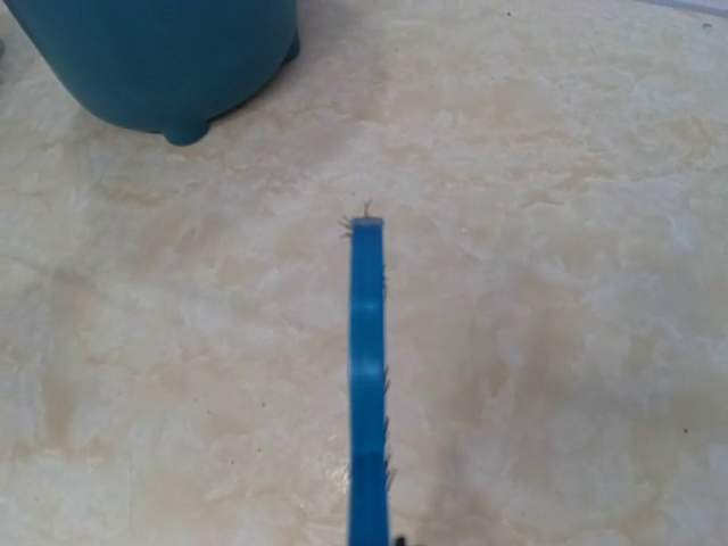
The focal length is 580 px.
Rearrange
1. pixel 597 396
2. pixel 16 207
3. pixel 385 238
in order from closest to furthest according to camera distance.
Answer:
1. pixel 597 396
2. pixel 385 238
3. pixel 16 207

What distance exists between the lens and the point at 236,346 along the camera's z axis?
1.105ft

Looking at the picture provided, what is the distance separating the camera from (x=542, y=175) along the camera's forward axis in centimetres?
37.6

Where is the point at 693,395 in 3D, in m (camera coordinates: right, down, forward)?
(0.180, 0.066, 0.283)

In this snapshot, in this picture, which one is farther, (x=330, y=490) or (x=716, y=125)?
(x=716, y=125)

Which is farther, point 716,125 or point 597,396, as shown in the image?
point 716,125

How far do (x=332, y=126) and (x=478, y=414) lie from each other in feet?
0.79

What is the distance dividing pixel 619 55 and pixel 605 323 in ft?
0.82

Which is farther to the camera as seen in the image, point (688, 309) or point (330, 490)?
point (688, 309)

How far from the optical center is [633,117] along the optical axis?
0.40 m

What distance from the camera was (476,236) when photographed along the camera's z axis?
357 millimetres

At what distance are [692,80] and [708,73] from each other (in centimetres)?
2.0

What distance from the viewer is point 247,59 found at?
1.316ft

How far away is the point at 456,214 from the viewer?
1.207 feet

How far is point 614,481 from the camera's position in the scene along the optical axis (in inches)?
10.47

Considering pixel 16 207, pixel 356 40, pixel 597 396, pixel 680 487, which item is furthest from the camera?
pixel 356 40

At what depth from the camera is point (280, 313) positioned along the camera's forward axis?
34.5 centimetres

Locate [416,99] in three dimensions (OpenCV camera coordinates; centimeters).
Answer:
(4.4, -13.3, 43.2)

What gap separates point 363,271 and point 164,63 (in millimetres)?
297

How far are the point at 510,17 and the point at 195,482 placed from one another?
44.2cm

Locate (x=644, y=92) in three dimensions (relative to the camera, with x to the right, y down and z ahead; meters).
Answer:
(0.219, -0.139, 0.408)

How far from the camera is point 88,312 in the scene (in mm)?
365

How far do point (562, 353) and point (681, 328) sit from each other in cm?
7.3
